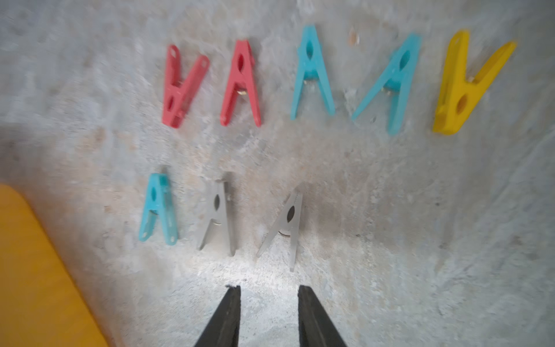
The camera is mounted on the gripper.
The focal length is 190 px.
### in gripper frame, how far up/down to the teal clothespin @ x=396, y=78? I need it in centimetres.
8.8 cm up.

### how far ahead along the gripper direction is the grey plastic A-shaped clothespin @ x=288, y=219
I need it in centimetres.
5.2 cm.

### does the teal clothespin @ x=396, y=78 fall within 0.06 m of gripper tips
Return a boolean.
False

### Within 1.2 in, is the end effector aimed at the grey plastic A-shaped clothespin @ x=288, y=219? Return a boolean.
True

